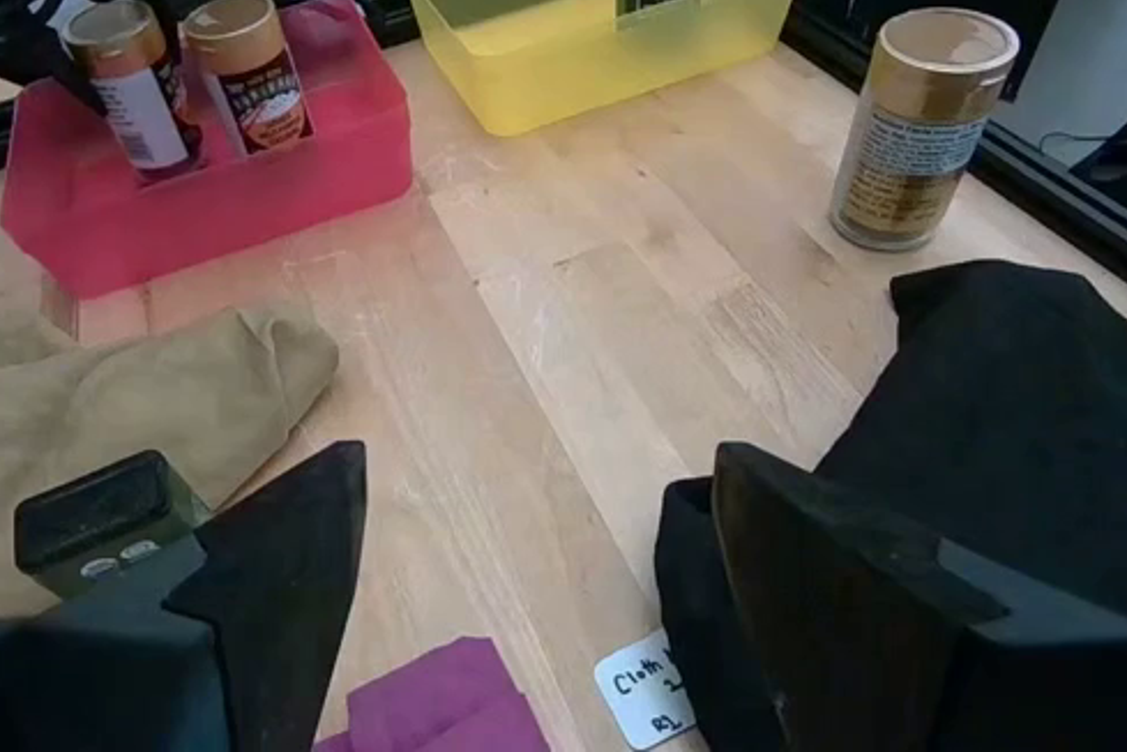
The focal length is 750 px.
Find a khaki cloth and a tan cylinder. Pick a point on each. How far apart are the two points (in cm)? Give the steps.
Khaki cloth: pixel (201, 393), depth ≈ 36.6 cm
Tan cylinder: pixel (943, 56), depth ≈ 34.9 cm
Offset across the image ≈ 38.9 cm
Depth offset = 36.6 − 34.9 = 1.7 cm
Total distance = √(offset across the image² + depth offset²) = √(38.9² + 1.7²) = 38.9 cm
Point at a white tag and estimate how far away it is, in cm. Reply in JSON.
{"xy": [637, 674], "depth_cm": 28.8}
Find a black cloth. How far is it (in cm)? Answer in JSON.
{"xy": [1022, 439], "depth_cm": 28.9}
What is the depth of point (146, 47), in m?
0.466
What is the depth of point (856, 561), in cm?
7.1
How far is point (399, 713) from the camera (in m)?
0.269
